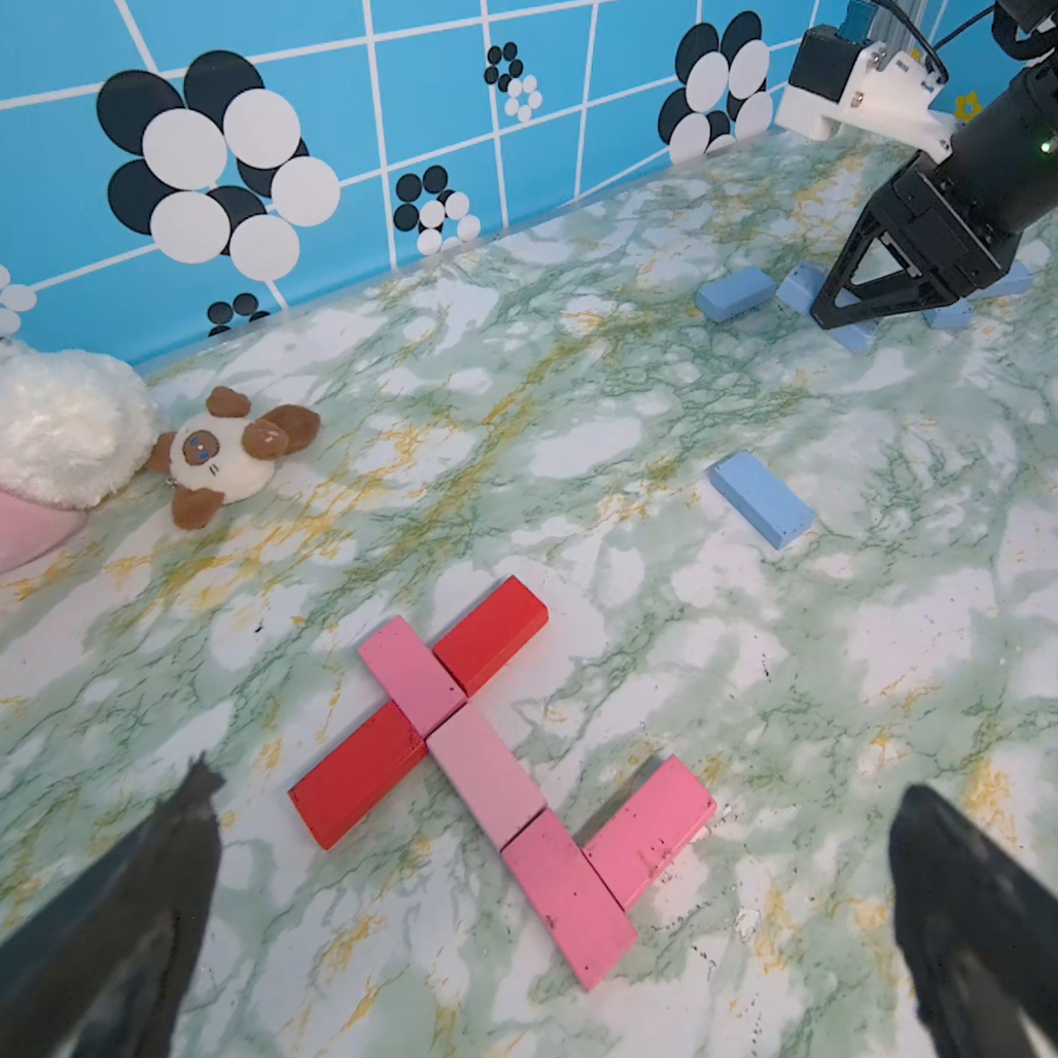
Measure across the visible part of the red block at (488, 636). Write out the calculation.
Physical size ≈ 6.1 cm
Opposite edges: (451, 674), (532, 592)
Size in pixels = sqrt((532 - 451)^2 + (674 - 592)^2) = 115 px
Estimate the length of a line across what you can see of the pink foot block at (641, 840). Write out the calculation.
Physical size ≈ 6.0 cm
Opposite edges: (604, 881), (697, 779)
Size in pixels = sqrt((697 - 604)^2 + (881 - 779)^2) = 138 px
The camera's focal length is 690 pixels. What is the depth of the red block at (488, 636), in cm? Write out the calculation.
Depth = focal length * physical size / size in pixels = 690 * 6.1 / 115 = 36.6 cm
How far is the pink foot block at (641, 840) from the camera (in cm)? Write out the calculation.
Depth = focal length * physical size / size in pixels = 690 * 6.0 / 138 = 30.0 cm
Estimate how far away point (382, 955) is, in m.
0.302
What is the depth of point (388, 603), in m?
0.411
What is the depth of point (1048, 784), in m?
0.337
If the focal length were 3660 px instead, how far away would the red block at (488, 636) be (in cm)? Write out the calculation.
Depth = focal length * physical size / size in pixels = 3660 * 6.1 / 115 = 194.1 cm
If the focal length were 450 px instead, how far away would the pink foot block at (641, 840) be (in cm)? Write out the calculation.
Depth = focal length * physical size / size in pixels = 450 * 6.0 / 138 = 19.6 cm
